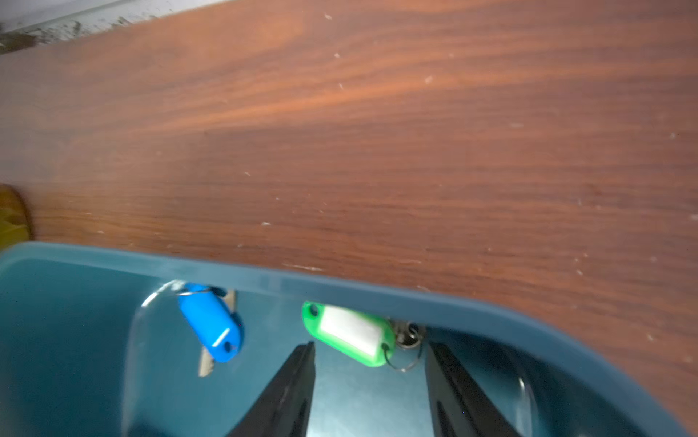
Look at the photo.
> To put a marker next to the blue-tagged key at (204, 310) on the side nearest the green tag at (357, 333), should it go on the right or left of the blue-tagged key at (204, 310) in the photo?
right
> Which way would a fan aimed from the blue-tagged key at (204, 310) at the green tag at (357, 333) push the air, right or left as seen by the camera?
right
